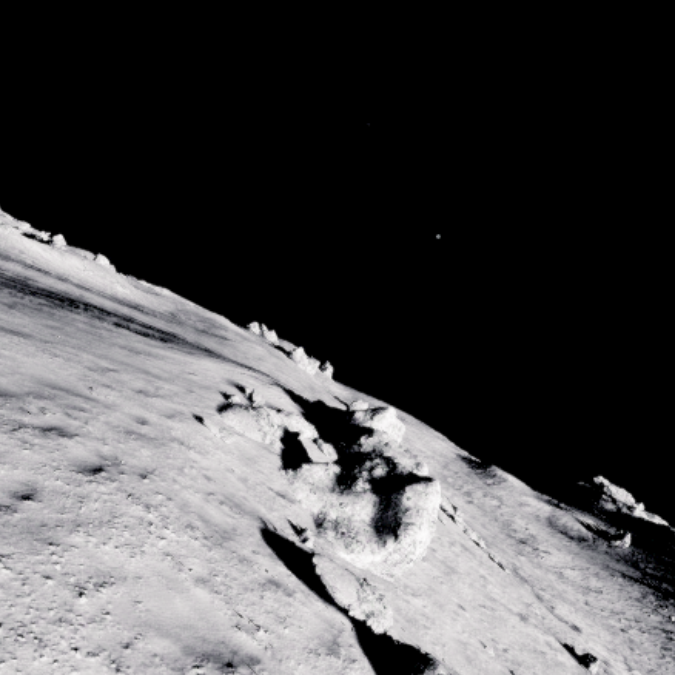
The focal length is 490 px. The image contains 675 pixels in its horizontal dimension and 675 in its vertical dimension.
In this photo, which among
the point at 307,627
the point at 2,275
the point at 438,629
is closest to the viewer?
the point at 307,627

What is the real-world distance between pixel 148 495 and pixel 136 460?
104 cm

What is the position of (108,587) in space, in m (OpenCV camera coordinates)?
(-2.32, 2.52, 4.86)

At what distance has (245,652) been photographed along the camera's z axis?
5481mm

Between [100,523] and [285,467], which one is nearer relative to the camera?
[100,523]

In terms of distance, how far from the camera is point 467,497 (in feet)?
215

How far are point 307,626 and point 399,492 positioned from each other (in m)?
5.78

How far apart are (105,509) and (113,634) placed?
1.91 m

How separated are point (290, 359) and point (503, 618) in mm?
58921

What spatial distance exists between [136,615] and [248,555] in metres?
3.06

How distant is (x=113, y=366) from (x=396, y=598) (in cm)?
865

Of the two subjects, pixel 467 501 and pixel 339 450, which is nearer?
pixel 339 450

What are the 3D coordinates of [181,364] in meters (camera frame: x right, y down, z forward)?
(-5.35, 0.92, 16.32)

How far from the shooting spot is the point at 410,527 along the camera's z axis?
11874 millimetres

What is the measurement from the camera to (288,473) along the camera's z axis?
41.5 feet

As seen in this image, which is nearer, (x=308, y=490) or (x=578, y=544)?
(x=308, y=490)

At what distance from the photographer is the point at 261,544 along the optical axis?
8431 mm

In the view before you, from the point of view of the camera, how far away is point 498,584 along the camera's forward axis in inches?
767

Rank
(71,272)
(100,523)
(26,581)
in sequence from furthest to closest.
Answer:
(71,272)
(100,523)
(26,581)

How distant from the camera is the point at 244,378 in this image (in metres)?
19.1

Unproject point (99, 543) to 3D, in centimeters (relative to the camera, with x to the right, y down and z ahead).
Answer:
(-267, 229, 535)

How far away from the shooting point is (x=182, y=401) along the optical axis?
1237 centimetres

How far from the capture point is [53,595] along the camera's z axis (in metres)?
4.31
